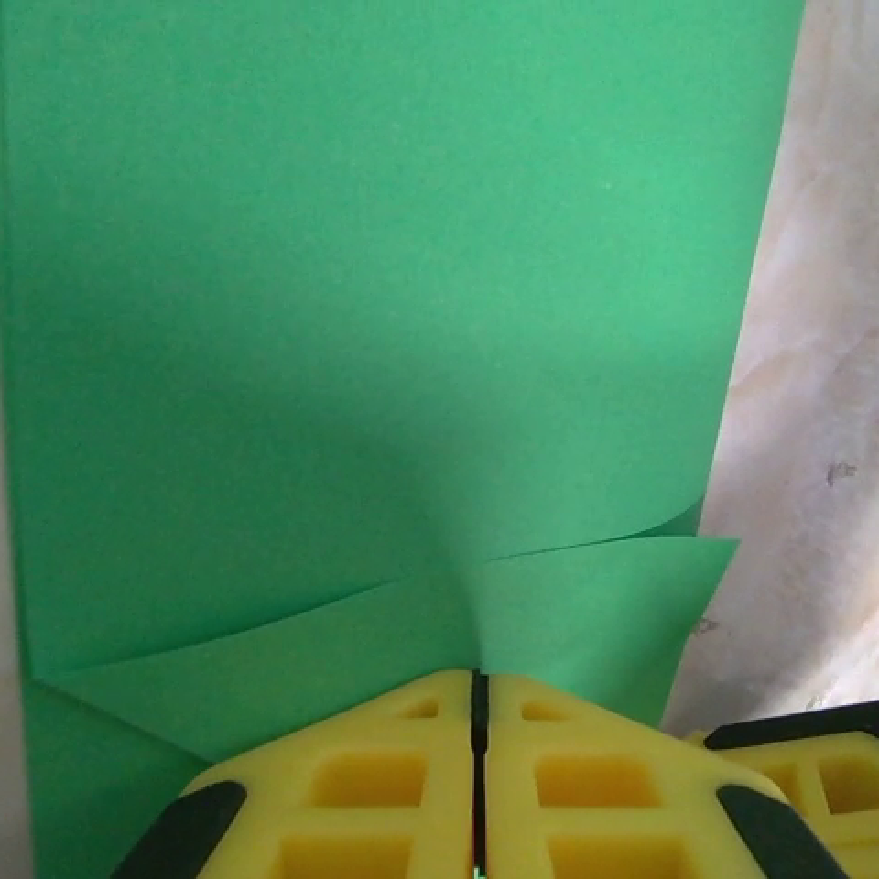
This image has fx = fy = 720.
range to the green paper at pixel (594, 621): 109 millimetres
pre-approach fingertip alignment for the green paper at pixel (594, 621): 17 millimetres right and 0 millimetres up
